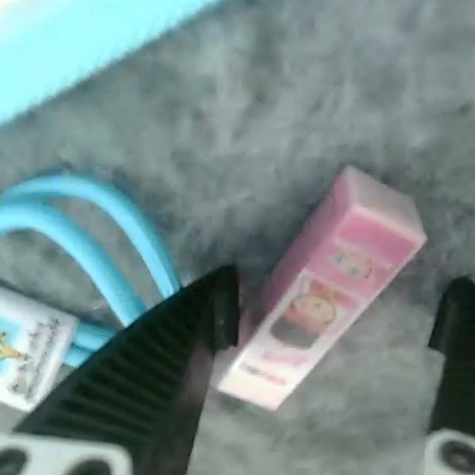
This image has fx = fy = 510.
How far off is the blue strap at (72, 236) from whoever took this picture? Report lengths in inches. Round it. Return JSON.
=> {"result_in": 4}
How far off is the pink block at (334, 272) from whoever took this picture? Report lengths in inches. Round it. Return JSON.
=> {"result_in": 4}
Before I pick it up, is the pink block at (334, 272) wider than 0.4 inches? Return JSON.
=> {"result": true}
